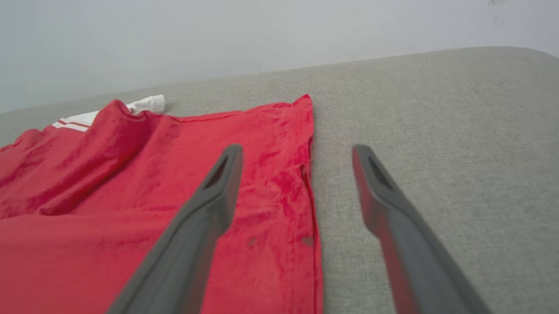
Now find how far the hem at (318, 282) is from the point at (39, 36). (Unit: m) Format: JSON -> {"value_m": 0.774}
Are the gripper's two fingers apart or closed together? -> The two fingers are apart, with a gap between them.
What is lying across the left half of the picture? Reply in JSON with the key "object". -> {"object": "red cloth"}
Okay, how far behind the point at (316, 203) does the point at (183, 23) sit (m)? Format: JSON -> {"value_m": 0.333}
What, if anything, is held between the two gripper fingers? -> Nothing
How far does the camera sit from the hem at (318, 282) (m)? Format: JSON -> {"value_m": 0.168}
